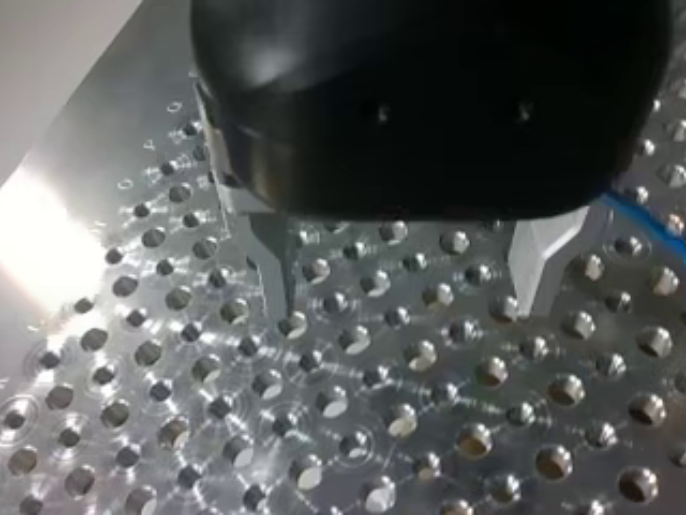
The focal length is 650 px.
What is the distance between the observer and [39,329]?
8.37 inches

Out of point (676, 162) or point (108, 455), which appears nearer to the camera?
point (108, 455)

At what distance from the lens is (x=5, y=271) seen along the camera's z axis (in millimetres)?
229

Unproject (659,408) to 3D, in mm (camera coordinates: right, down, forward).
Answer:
(82, 39, 166)

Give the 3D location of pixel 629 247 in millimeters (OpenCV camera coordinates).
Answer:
(86, -3, 194)

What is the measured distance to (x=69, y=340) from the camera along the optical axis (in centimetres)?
20.9

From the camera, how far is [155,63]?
11.02 inches

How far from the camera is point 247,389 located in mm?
189

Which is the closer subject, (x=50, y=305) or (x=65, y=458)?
(x=65, y=458)

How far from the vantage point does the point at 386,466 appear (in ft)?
0.56

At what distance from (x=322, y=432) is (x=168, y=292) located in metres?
0.07

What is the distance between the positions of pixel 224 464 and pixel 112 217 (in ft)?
0.34

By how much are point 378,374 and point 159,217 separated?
100 mm

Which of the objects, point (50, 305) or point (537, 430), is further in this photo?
point (50, 305)

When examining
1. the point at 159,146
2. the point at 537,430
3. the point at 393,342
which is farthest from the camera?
the point at 159,146

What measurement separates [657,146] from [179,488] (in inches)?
7.11

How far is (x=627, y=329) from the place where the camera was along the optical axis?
17.9 centimetres

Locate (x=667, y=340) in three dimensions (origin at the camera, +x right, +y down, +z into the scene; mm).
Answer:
(89, 23, 176)

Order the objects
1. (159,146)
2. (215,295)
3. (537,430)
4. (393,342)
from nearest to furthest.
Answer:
(537,430), (393,342), (215,295), (159,146)

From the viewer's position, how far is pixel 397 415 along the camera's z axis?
0.18 m

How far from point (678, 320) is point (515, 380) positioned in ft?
0.16

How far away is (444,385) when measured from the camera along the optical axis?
17.9 centimetres

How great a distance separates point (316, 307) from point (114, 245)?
7.8 centimetres
